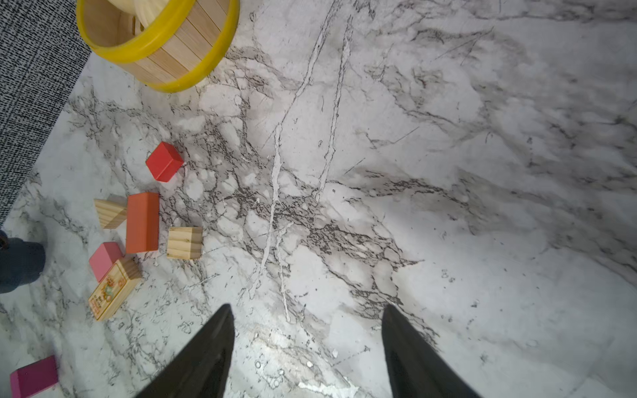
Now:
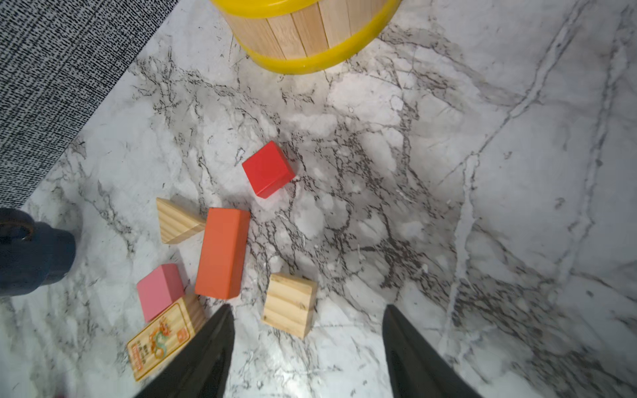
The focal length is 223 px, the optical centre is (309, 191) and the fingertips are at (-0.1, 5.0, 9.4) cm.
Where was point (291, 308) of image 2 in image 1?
[181, 244]
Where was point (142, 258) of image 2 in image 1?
[94, 245]
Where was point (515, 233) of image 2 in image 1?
[300, 167]
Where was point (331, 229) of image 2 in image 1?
[207, 191]
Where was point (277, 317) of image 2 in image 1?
[174, 251]
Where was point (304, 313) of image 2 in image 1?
[189, 244]
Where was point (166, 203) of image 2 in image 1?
[101, 201]
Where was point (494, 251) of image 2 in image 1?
[291, 180]
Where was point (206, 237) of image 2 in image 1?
[128, 215]
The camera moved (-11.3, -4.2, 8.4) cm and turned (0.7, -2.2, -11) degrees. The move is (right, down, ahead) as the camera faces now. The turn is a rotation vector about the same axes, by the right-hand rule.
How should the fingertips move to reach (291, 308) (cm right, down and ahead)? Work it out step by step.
Match in image 1: (181, 244)
Lens distortion: small
Without the rotation = (181, 244) rotated by (-0.7, 2.2, 11) degrees = (184, 222)
Disparity in x = 184 − 291 = -107 px
Pixels from centre = 184 − 309 = -125 px
Depth = (focal length × move right − pixels from centre × move ahead) ÷ disparity = (223 × (-11.3) − (-125) × 8.4) ÷ (-107) = (-2519.9 − (-1050)) ÷ (-107) = -1469.9 ÷ (-107) = 13.7 cm
Right of the camera ≈ -1.1 cm
Down from the camera ≈ 6.8 cm
Offset = (right, down, depth) − fingertips = (-1.1, 6.8, 13.7) − (-0.1, 5.0, 9.4) = (-1.0, 1.8, 4.3) cm
Between the fingers? no
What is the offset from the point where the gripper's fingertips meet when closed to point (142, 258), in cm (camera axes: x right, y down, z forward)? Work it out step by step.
Match in image 1: (94, 245)
Lens distortion: small
Without the rotation = (94, 245) rotated by (-0.7, 2.2, 11) degrees = (103, 206)
Disparity in y = 206 − 258 = -52 px
Pixels from centre = 206 − 191 = 15 px
Depth = (focal length × move down − pixels from centre × move ahead) ÷ disparity = (223 × (-4.2) − 15 × 8.4) ÷ (-52) = (-936.6 − 126) ÷ (-52) = -1062.6 ÷ (-52) = 20.4 cm
Right of the camera ≈ -15.2 cm
Down from the camera ≈ 5.8 cm
Offset = (right, down, depth) − fingertips = (-15.2, 5.8, 20.4) − (-0.1, 5.0, 9.4) = (-15.1, 0.8, 11.0) cm
Between the fingers? no
